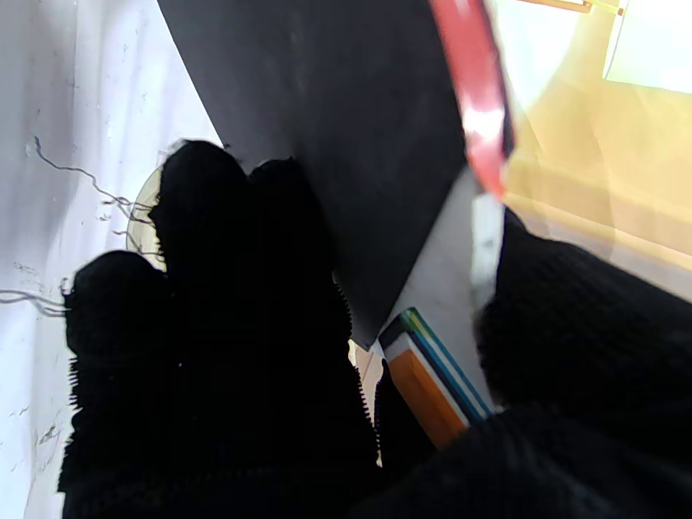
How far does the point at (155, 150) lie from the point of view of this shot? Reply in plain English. Around 26.0 centimeters.
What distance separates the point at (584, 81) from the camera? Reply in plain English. Its depth is about 56.2 centimeters.
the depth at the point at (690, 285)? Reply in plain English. 51.8 centimeters.
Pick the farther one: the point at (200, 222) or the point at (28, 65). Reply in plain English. The farther one is the point at (28, 65).
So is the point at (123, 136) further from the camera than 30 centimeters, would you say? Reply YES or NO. NO
